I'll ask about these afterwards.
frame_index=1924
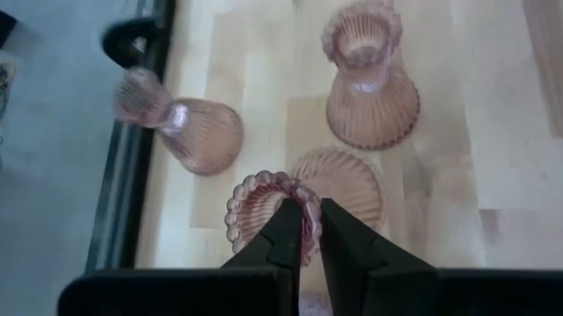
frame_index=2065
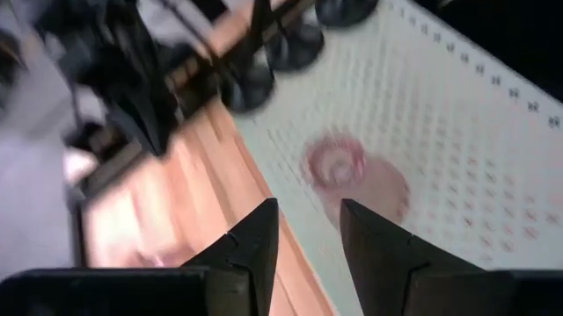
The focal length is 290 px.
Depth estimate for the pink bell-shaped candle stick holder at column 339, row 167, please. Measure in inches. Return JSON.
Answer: {"result_in": 15.8}
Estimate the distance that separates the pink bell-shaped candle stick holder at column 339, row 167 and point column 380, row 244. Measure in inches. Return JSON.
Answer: {"result_in": 13.2}
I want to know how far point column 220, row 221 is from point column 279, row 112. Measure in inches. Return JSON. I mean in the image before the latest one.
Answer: {"result_in": 4.2}
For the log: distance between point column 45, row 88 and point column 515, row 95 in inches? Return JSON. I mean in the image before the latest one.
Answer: {"result_in": 98.9}
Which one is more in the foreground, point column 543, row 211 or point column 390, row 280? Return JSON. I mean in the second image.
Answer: {"result": "point column 390, row 280"}
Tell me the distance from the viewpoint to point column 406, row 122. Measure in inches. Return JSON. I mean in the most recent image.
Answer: {"result_in": 15.0}
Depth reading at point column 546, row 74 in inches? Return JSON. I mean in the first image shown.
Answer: {"result_in": 7.3}
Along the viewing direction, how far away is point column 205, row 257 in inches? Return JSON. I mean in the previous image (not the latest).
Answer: {"result_in": 9.3}
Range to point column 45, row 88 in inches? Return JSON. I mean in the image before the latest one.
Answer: {"result_in": 75.3}
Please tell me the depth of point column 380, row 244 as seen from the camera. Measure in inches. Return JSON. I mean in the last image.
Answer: {"result_in": 2.8}
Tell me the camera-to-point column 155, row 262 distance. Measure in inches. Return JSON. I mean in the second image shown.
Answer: {"result_in": 19.0}
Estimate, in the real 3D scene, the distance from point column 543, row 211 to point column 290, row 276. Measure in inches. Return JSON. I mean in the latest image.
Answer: {"result_in": 11.9}
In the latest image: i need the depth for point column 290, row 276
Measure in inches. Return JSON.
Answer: {"result_in": 15.7}
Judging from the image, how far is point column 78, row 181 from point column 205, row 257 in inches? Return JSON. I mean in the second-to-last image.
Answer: {"result_in": 66.1}
